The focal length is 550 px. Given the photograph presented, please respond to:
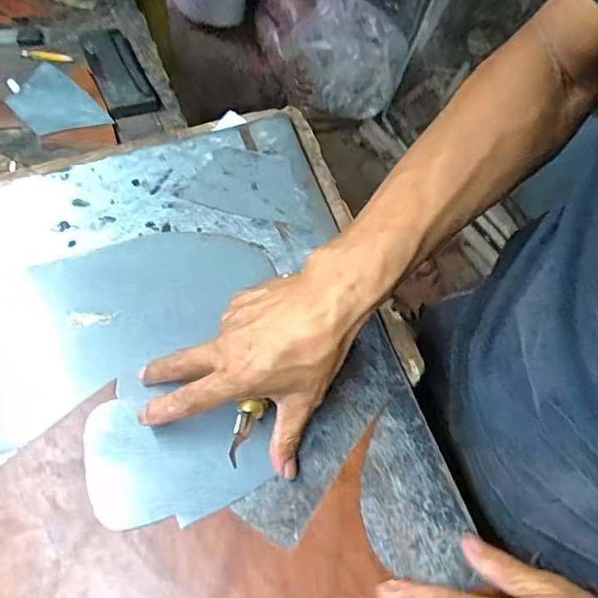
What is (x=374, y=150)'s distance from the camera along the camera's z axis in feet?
6.178

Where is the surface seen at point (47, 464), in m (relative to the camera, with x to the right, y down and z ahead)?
(-0.178, 0.117, 0.388)

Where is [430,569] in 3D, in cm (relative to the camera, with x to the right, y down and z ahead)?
(8.8, 18.0, 36.7)

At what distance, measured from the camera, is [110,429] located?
0.402 metres

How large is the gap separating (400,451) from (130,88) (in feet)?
1.531

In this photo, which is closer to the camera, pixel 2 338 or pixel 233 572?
pixel 233 572

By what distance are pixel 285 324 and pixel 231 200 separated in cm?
19.6

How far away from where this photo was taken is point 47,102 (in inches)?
22.87

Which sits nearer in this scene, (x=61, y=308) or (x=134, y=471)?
(x=134, y=471)

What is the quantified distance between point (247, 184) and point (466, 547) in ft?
1.140

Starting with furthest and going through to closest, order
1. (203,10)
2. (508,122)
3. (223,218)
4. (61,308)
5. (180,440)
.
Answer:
1. (203,10)
2. (223,218)
3. (61,308)
4. (180,440)
5. (508,122)

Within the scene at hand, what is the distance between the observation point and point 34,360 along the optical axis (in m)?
0.434

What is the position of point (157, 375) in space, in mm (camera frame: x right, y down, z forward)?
(-104, 57, 403)

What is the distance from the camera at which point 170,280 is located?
469mm

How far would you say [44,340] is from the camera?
1.445 feet

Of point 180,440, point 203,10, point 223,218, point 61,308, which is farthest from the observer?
point 203,10

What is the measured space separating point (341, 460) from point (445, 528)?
8.4 cm

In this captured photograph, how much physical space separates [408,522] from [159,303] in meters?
0.259

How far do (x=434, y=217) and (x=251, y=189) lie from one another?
0.693 feet

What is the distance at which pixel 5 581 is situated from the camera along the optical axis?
0.349m

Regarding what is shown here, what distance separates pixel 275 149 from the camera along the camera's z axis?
538mm

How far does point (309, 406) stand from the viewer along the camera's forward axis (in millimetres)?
372

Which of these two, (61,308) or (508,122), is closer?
(508,122)
